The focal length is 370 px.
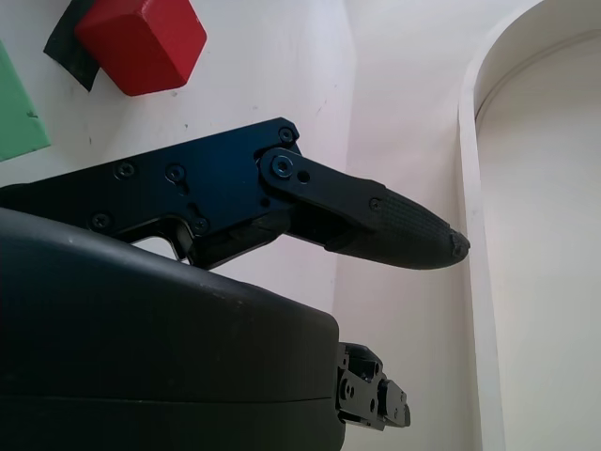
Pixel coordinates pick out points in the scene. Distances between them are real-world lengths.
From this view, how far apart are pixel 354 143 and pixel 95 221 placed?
795 mm

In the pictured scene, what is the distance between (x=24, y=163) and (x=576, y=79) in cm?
93.3

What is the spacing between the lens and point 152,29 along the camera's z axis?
0.192 m

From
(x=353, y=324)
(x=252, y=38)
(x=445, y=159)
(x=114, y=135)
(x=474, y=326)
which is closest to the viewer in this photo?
(x=114, y=135)

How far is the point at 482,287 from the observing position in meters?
0.510

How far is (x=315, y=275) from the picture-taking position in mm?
586

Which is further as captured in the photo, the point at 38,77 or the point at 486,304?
the point at 486,304

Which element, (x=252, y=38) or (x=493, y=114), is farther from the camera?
(x=493, y=114)

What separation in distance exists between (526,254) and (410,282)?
0.668 feet

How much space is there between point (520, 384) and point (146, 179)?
641mm

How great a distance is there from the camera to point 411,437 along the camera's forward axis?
0.546 m

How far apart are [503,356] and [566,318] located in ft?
0.368

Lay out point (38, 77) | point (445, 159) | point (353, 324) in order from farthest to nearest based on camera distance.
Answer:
point (445, 159), point (353, 324), point (38, 77)

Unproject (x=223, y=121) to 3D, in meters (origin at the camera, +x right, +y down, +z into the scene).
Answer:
(-0.082, -0.100, 0.352)

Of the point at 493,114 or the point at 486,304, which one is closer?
the point at 486,304

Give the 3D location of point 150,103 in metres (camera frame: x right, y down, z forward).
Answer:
(-0.112, -0.087, 0.261)

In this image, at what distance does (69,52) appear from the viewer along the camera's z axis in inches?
7.89

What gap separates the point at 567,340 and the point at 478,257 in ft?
0.652

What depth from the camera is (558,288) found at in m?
0.591

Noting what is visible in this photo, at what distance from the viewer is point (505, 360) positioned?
1.881 ft

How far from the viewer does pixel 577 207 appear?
63.6 cm

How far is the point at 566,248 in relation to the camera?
0.613 m

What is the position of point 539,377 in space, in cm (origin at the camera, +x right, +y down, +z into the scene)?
(34.6, 22.6, 54.7)
